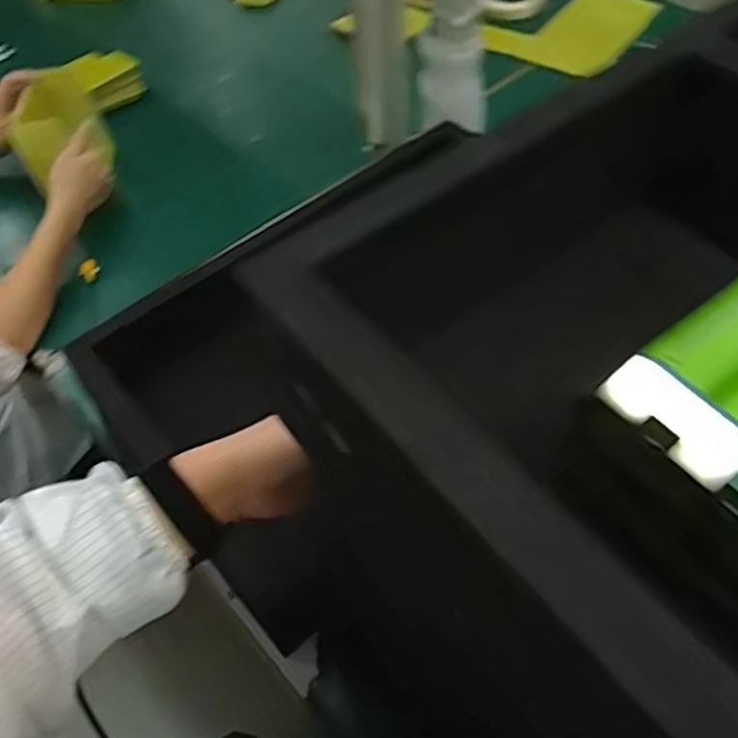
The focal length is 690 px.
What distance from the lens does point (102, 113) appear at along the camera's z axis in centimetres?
119.9

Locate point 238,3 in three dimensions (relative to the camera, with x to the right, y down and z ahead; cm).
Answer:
(-27.0, -75.5, 141.7)

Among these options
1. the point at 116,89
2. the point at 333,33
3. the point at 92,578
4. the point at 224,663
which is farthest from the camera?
the point at 333,33

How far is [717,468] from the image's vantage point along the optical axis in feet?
0.827

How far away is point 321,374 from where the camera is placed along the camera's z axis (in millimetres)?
281

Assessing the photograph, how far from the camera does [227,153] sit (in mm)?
1176

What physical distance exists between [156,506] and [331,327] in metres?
0.209

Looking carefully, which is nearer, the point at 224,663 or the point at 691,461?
the point at 691,461

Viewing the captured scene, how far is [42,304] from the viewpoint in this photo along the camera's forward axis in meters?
0.872

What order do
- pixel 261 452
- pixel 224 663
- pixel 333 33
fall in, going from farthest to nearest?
1. pixel 333 33
2. pixel 224 663
3. pixel 261 452

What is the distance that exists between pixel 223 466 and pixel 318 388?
0.555 ft

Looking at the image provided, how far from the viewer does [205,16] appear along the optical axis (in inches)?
55.01

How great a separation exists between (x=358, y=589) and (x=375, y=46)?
2.414 ft

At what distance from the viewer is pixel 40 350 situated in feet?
2.832

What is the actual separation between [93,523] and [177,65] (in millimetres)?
1129

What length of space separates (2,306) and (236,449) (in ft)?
1.873

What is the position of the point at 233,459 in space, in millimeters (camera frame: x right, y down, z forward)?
(-85, 57, 435)

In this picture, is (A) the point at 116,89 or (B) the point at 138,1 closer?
(A) the point at 116,89

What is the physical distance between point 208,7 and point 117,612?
137.0cm

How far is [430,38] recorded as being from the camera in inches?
34.84

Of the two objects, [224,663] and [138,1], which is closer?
[224,663]

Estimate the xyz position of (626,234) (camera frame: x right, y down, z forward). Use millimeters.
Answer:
(180, -94, 485)

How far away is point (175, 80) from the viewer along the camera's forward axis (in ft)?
4.128
